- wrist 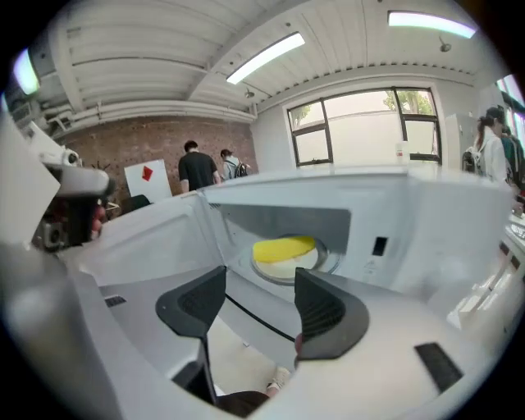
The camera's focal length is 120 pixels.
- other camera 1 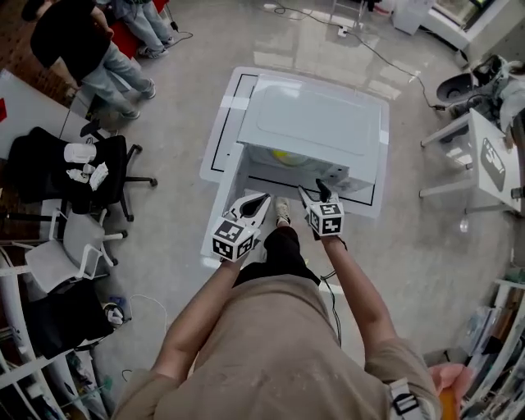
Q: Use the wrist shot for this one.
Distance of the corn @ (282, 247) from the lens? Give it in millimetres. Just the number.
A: 290
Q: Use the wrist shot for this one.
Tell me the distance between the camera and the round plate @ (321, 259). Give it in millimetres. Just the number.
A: 275
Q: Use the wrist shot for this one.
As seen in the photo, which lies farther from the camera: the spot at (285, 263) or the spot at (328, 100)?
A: spot at (328, 100)
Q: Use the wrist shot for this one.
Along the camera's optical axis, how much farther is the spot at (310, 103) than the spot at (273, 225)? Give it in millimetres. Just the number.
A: 1995
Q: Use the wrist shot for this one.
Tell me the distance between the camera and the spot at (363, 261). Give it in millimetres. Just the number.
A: 109
